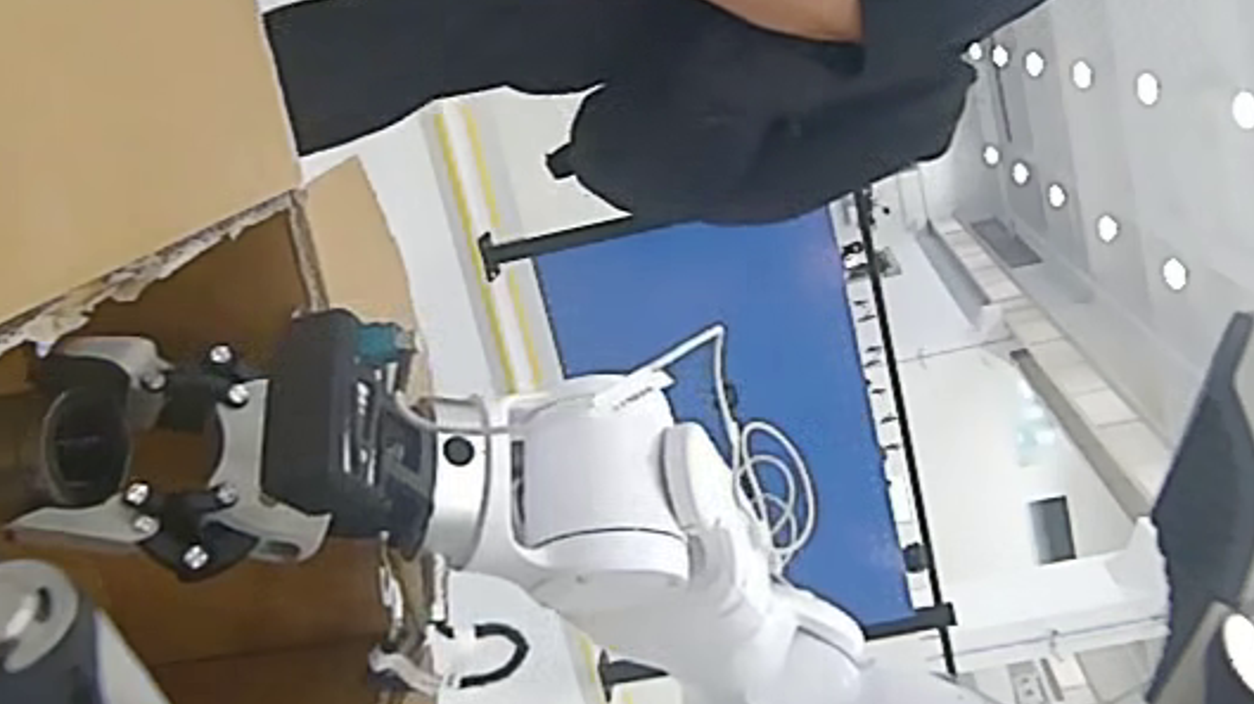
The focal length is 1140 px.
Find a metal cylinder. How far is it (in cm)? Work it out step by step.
Position in the image: (3, 461)
Endpoints: (12, 395), (21, 518)
Apparent size = sqrt((21 - 12)^2 + (518 - 395)^2) = 123 px
Real size ≈ 4.7 cm
Depth = focal length * real size / apparent size = 1140 * 4.7 / 123 = 43.6 cm
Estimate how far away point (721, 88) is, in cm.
132.4
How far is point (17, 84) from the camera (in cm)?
30.5
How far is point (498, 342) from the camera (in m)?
3.404
